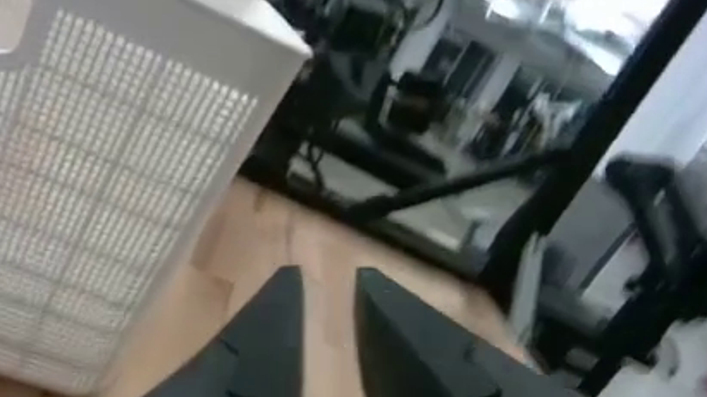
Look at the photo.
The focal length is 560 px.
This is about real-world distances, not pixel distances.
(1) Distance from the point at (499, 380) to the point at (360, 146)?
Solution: I'd say 1015 mm.
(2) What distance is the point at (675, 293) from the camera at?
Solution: The camera is 935 mm from the point at (675, 293).
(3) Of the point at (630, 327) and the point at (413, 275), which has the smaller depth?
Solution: Closer: the point at (413, 275)
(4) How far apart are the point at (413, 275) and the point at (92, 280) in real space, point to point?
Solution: Estimated: 604 mm.
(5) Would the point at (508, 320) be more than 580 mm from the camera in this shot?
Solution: Yes
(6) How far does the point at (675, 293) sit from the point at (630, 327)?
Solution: It's about 91 mm.
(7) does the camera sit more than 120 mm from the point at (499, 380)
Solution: No
